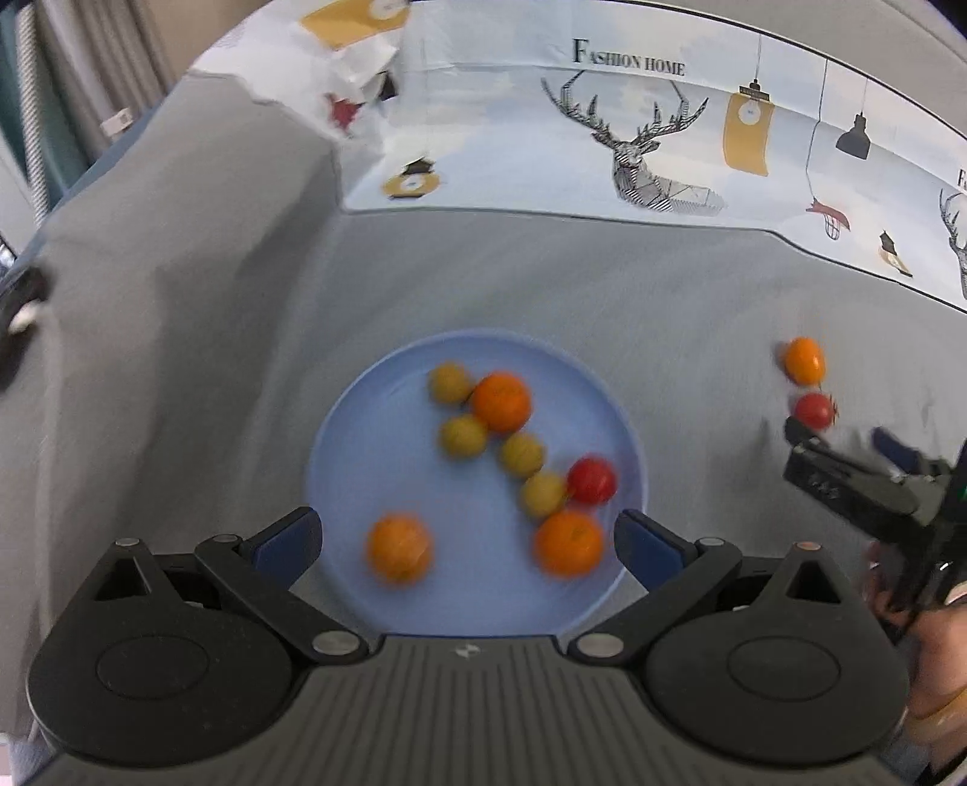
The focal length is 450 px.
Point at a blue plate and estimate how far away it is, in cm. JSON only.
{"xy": [363, 436], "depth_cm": 28.0}
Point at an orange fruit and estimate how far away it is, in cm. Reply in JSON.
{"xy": [804, 360], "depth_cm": 28.8}
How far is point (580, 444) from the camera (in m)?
0.276
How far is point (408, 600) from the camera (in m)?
0.235
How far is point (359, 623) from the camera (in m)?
0.232
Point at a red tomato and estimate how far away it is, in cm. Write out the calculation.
Location: (593, 479)
Edges: (565, 480), (617, 480)
Size in pixels = 617 − 565 = 52 px
Actual size ≈ 3.1 cm
Distance from the camera = focal length × actual size / size in pixels = 450 × 3.1 / 52 = 26.8 cm
